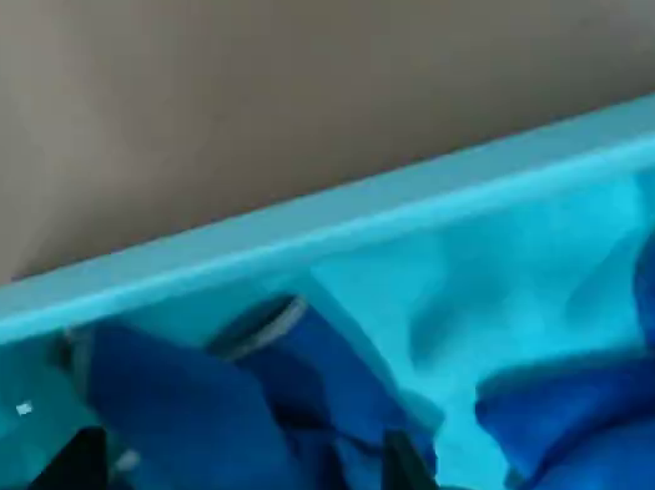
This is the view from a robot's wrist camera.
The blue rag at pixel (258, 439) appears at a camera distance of 0.151 m.
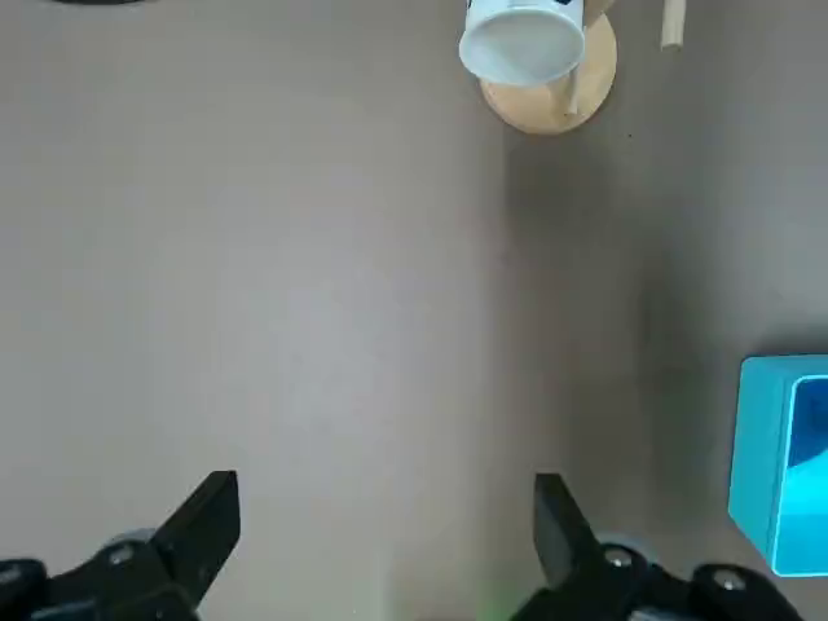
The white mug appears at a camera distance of 0.358 m.
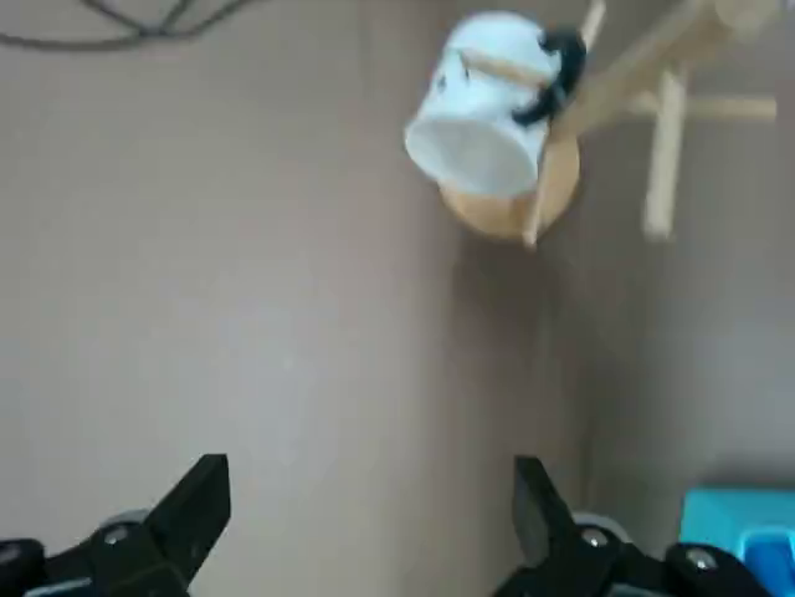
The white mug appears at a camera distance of 0.298 m.
